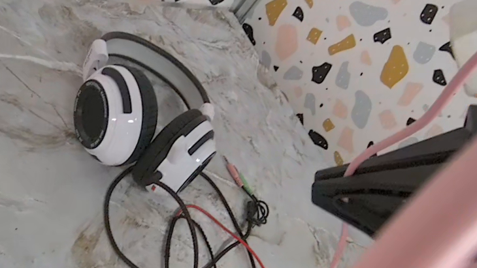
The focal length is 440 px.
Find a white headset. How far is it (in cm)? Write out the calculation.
Position in the image: (117, 108)
Edges: (84, 78), (214, 153)
Size in pixels = sqrt((214 - 84)^2 + (153 - 78)^2) = 150 px
Physical size: about 15.2 cm
Depth = focal length * physical size / size in pixels = 440 * 15.2 / 150 = 44.6 cm
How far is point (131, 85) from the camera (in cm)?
43.3
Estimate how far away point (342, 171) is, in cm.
25.2
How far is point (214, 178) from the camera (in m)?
0.59
